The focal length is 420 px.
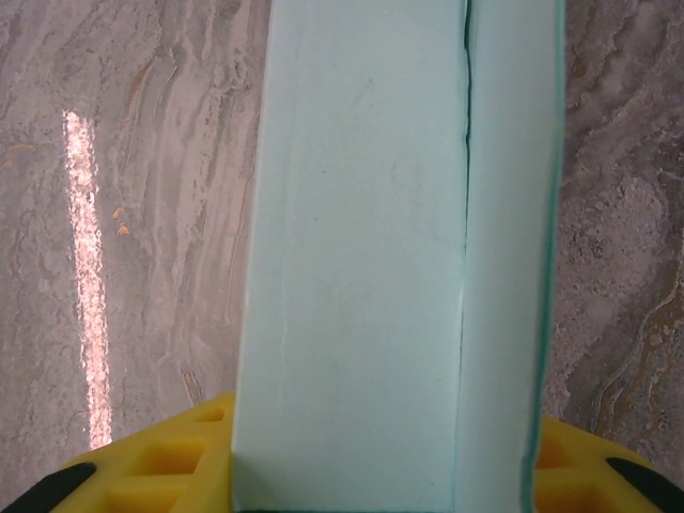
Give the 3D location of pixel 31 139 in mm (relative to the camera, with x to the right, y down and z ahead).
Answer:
(-132, -50, 174)

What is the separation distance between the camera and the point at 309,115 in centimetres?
6.8

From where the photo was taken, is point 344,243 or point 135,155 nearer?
point 344,243

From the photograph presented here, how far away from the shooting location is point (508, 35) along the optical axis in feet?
0.209

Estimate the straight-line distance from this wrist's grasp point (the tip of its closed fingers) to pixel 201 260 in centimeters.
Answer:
10.7

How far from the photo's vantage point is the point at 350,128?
0.068 m

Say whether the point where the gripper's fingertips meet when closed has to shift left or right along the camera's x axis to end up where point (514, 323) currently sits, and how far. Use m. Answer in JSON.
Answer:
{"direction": "right", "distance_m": 0.022}

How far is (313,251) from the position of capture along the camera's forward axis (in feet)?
0.218

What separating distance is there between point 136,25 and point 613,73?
0.220m

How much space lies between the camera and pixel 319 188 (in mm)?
67

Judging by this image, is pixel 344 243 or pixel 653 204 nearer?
pixel 344 243

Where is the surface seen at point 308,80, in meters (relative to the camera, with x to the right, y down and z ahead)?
(-0.006, -0.029, 0.069)

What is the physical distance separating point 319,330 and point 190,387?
12.7cm

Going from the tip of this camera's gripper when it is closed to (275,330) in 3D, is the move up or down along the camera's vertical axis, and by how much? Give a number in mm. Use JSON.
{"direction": "up", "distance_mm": 24}

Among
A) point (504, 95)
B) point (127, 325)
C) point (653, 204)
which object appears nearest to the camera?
point (504, 95)

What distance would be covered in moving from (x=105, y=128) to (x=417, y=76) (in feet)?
0.522

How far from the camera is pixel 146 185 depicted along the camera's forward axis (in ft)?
0.577

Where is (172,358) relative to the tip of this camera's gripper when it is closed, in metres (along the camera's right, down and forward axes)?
(-0.071, 0.006, 0.077)

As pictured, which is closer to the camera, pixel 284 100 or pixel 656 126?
pixel 284 100

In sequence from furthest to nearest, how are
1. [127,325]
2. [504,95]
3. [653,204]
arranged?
1. [653,204]
2. [127,325]
3. [504,95]

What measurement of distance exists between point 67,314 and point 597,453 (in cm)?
18.5

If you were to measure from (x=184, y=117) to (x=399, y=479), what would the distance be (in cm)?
16.9

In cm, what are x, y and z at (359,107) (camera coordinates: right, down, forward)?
(0.3, -2.5, 6.8)

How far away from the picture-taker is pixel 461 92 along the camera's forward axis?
0.068m

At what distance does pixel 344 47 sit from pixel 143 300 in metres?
0.142

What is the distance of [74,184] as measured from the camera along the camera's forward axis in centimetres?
17.4

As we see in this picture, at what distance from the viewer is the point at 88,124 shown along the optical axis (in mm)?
176
